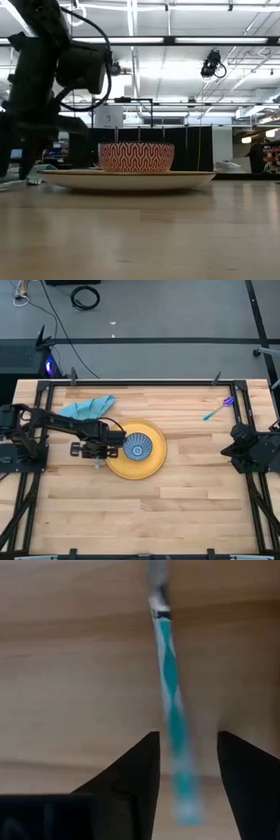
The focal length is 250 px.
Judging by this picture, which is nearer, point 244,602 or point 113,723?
point 244,602

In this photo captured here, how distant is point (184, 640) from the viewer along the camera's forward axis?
97 millimetres

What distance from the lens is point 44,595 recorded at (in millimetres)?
104

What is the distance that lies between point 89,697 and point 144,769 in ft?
0.192

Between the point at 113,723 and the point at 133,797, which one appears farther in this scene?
the point at 113,723

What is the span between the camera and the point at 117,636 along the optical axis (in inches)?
4.07

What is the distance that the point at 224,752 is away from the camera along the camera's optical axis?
0.094 meters

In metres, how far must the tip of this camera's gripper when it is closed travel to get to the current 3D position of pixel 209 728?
0.012

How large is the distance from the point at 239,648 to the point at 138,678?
4.3 centimetres

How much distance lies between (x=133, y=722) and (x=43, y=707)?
0.045 metres

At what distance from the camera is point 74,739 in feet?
0.436

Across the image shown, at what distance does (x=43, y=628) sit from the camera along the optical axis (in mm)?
110

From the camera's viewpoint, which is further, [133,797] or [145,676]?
[145,676]

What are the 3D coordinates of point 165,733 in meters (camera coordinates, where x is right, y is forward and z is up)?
(0.012, 0.118, -0.016)

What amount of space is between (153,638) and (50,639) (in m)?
0.044

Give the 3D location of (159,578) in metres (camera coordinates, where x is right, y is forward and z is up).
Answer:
(0.007, 0.090, 0.043)

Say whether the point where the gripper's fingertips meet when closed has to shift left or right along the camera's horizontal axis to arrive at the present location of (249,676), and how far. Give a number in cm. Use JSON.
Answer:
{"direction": "right", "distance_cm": 2.1}

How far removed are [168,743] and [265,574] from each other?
0.080m

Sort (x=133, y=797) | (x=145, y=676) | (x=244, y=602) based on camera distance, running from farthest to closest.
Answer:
(x=145, y=676), (x=244, y=602), (x=133, y=797)

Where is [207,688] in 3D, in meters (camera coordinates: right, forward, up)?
(0.028, 0.103, 0.005)

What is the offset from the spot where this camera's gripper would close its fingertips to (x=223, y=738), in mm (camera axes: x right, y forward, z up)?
(11, -9, 5)

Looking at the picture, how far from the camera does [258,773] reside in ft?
0.222

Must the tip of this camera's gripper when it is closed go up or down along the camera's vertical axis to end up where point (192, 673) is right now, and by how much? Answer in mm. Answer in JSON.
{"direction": "up", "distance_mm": 31}

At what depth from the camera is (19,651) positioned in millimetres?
117

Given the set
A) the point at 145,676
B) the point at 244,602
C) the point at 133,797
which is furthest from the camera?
the point at 145,676

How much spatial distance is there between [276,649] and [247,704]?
25 millimetres

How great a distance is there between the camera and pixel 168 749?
122 mm
